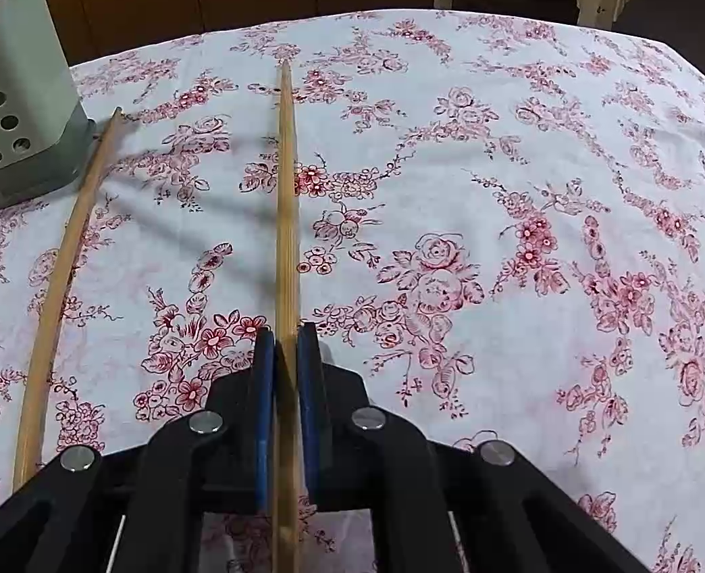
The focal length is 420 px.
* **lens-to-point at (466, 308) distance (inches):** 5.7
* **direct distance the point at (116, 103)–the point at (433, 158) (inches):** 7.8
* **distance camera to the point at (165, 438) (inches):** 2.8
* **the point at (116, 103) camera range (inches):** 8.5
